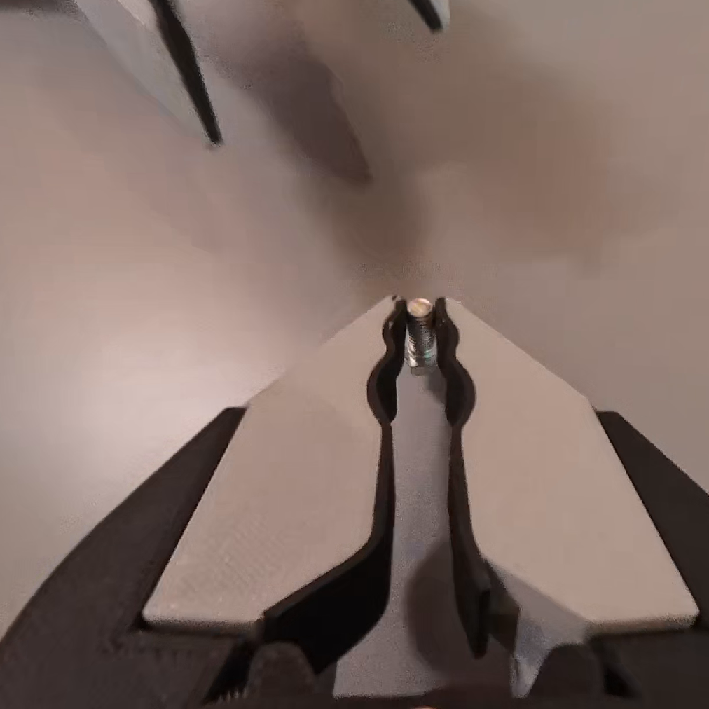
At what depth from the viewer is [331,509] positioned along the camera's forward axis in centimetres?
7.8

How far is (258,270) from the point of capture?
20.1 cm

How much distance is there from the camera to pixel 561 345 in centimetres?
16.7

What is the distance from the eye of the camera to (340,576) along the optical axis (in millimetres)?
68

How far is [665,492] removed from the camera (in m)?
0.07

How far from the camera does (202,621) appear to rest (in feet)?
0.22

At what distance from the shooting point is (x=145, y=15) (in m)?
0.12

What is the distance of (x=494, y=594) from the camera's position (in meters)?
0.07

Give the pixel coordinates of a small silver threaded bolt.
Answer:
[419,336]
